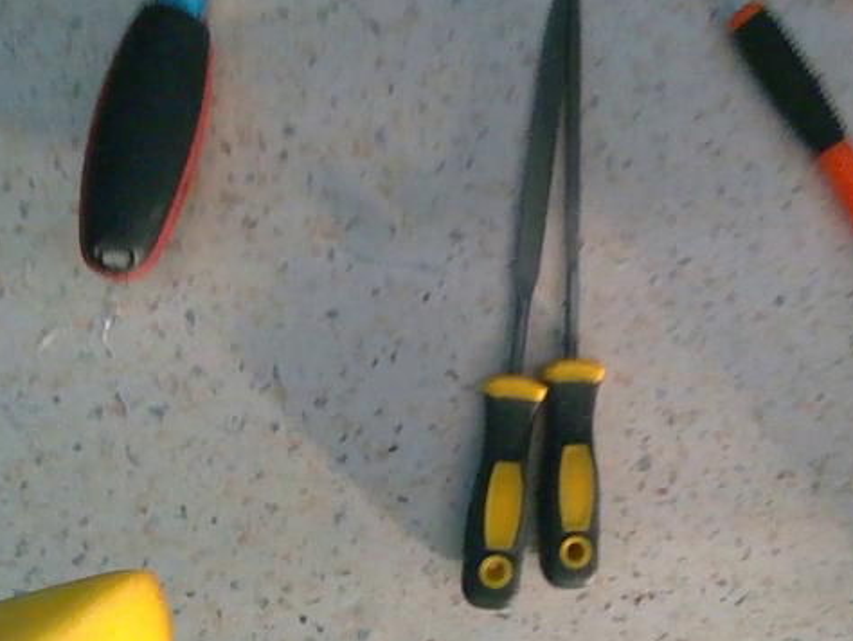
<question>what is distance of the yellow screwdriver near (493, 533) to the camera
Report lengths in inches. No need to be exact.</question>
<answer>7 in</answer>
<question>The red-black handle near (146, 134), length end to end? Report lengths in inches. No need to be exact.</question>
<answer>3 in</answer>
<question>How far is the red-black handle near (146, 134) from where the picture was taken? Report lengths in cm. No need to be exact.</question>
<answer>16 cm</answer>
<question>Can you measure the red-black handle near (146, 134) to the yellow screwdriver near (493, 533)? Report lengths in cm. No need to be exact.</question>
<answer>13 cm</answer>
